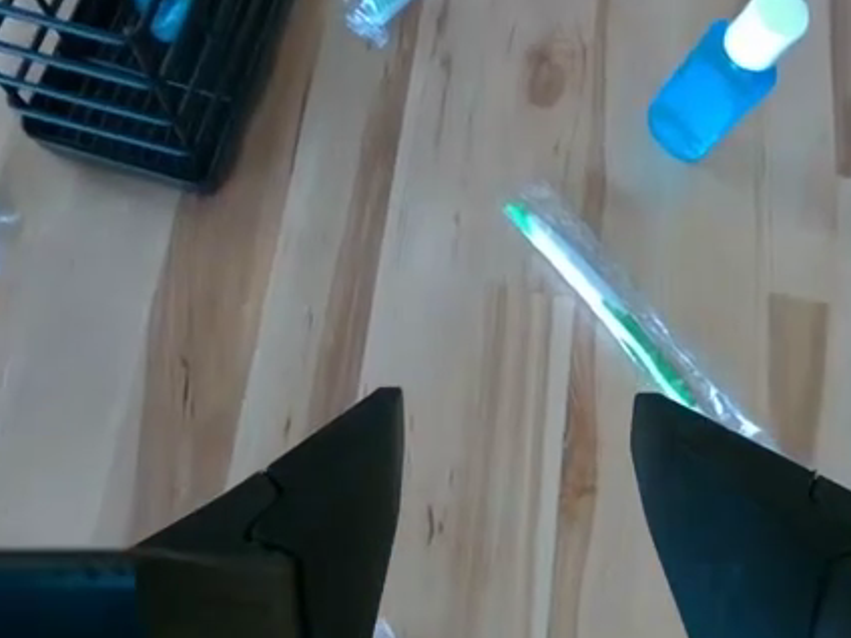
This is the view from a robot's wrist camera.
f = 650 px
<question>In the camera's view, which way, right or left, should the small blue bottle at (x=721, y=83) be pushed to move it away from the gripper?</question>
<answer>right</answer>
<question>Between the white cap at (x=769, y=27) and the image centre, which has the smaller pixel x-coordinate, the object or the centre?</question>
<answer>the centre</answer>
